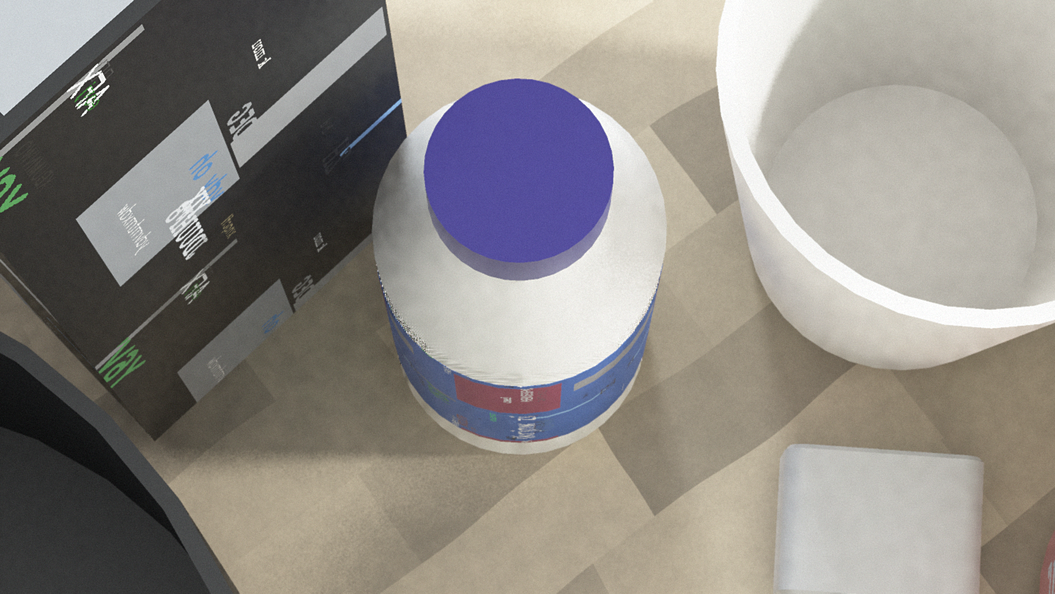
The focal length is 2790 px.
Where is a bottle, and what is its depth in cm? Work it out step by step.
Position in the image: (519, 264)
Edge pixels: (372, 235), (656, 296)
Size in pixels = √((656 − 372)² + (296 − 235)²) = 290 px
Real size ≈ 4.9 cm
Depth = focal length × real size / size in pixels = 2790 × 4.9 / 290 = 47.1 cm
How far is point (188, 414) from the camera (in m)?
0.559
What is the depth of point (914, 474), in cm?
53.7
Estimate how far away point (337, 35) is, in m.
0.437
